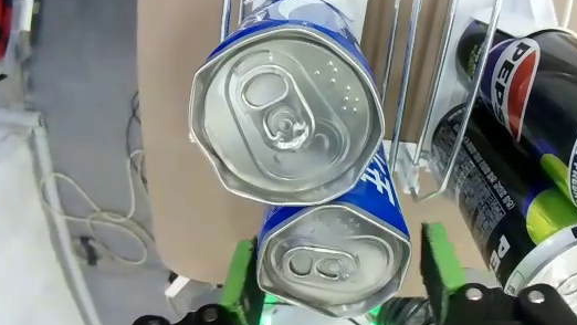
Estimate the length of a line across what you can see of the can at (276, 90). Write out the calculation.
Physical size ~ 5.2 cm
Edge pixels: (236, 32), (345, 190)
Apparent size = sqrt((345 - 236)**2 + (190 - 32)**2) = 192 px
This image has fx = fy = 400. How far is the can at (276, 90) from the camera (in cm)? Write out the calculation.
Depth = focal length * physical size / apparent size = 400 * 5.2 / 192 = 10.8 cm
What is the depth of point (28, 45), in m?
1.01
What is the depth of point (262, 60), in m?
0.10
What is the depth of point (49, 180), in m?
1.27
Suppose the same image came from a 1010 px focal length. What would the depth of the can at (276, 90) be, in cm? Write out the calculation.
Depth = focal length * physical size / apparent size = 1010 * 5.2 / 192 = 27.4 cm
